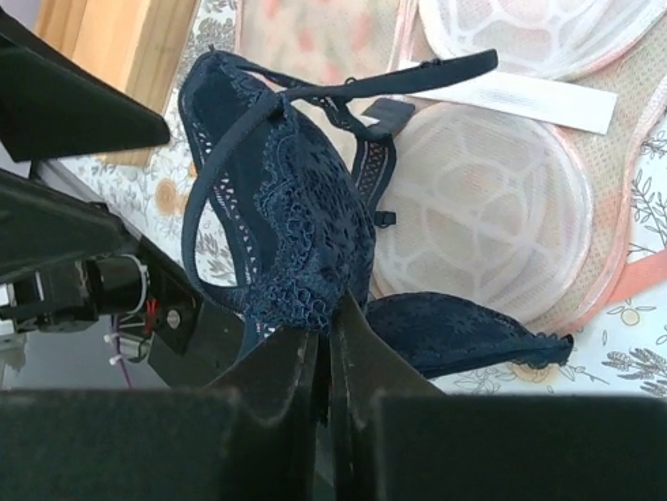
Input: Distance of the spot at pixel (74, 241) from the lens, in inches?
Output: 7.0 in
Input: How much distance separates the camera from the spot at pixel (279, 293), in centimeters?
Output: 11.3 cm
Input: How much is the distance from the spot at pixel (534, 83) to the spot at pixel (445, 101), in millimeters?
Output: 58 mm
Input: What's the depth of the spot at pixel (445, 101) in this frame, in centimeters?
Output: 33.9 cm
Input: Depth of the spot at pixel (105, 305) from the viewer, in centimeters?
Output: 54.2 cm
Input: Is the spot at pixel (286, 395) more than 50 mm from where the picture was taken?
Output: yes
